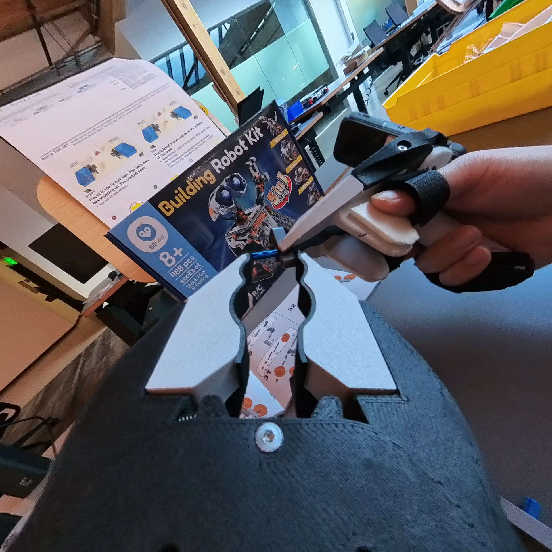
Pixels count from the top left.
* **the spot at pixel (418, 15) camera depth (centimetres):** 280.6
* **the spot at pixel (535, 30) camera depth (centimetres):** 28.0
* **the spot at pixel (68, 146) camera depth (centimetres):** 36.8
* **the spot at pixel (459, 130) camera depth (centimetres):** 40.8
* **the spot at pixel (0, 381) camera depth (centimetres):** 477.1
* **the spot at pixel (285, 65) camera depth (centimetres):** 456.4
